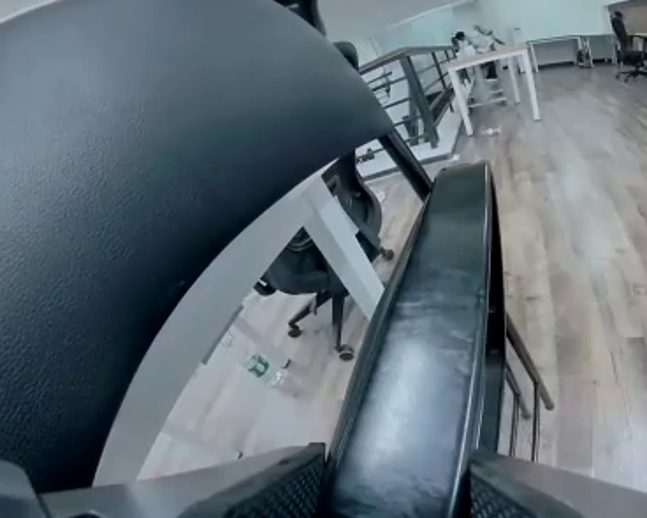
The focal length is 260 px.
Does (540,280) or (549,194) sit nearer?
(540,280)

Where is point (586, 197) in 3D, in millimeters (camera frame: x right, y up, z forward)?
(1327, 404, 986)

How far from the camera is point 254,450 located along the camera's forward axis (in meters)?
0.97

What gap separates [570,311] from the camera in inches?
25.06

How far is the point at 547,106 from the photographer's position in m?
2.30

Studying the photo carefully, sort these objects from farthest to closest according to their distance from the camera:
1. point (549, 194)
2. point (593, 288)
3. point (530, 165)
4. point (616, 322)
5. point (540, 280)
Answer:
point (530, 165)
point (549, 194)
point (540, 280)
point (593, 288)
point (616, 322)

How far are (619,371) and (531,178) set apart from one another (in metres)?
1.35

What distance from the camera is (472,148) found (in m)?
2.16

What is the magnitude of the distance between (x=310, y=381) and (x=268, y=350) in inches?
9.92

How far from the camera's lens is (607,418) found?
34.9cm

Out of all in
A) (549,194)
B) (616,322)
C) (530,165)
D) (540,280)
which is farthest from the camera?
(530,165)

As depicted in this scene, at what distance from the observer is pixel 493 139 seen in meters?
2.13

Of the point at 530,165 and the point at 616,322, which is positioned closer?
the point at 616,322

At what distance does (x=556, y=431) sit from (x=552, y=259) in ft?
2.33

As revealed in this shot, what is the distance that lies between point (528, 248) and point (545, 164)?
96.0cm

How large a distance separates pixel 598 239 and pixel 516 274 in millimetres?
431

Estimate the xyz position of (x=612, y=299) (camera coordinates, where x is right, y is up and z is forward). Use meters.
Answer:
(0.963, -0.086, 0.565)

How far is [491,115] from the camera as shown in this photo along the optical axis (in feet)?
9.17

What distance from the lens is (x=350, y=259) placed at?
1.620 ft

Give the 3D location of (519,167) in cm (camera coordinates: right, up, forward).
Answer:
(129.6, 69.8, 151.8)

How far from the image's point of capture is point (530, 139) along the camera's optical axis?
1800mm

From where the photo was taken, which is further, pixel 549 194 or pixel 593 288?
pixel 549 194

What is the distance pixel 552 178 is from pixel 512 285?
97.2 centimetres
